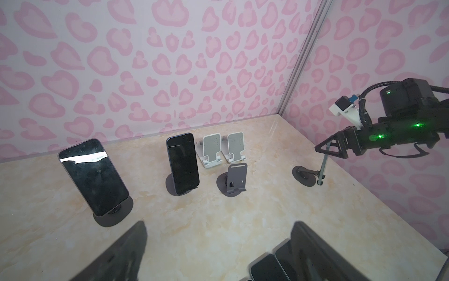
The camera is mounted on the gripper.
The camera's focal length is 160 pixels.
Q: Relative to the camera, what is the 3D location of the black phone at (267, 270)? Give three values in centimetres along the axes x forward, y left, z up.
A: (34.8, -10.9, -26.9)
